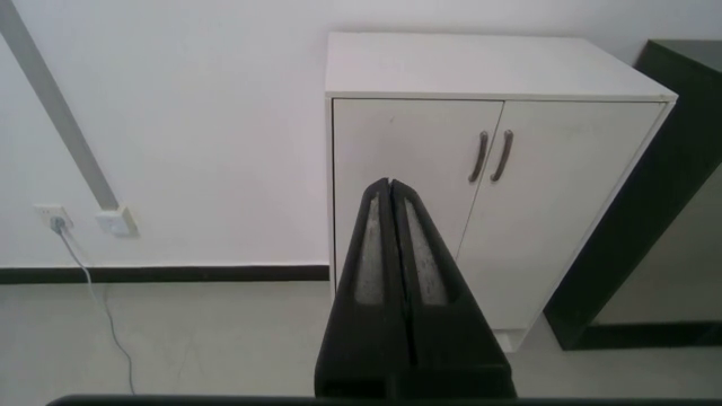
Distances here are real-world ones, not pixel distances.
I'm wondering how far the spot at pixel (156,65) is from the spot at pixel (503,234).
87.2cm
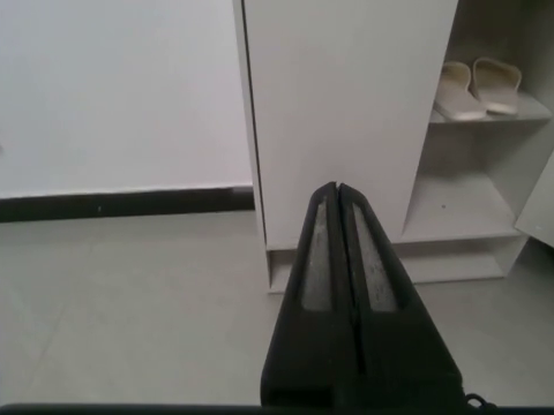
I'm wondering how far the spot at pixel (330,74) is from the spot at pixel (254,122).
13.2cm
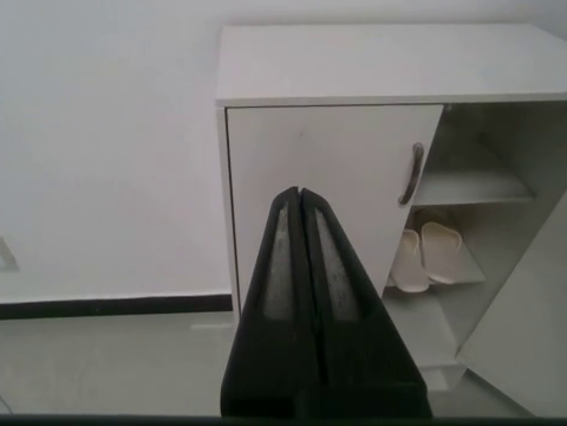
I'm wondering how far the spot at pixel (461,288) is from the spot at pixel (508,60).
60.7cm
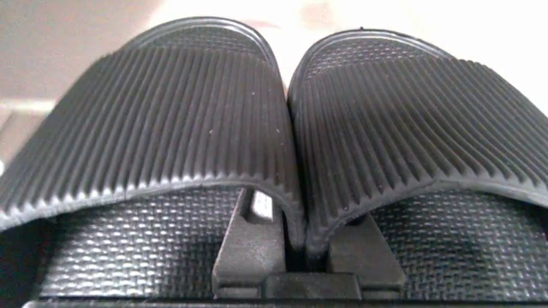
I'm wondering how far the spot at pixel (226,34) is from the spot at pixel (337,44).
7.0cm
